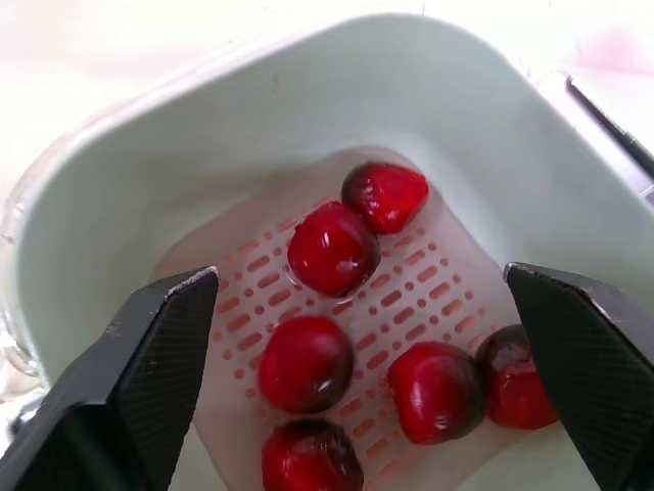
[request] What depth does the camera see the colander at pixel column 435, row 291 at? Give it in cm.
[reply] 15.3 cm
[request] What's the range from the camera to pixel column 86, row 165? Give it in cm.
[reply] 10.0 cm
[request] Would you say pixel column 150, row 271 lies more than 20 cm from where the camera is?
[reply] no
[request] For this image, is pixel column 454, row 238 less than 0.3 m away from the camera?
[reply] yes
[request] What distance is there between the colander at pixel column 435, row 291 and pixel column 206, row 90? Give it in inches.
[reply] 4.1 in
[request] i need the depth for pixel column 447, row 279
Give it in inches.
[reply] 6.0 in
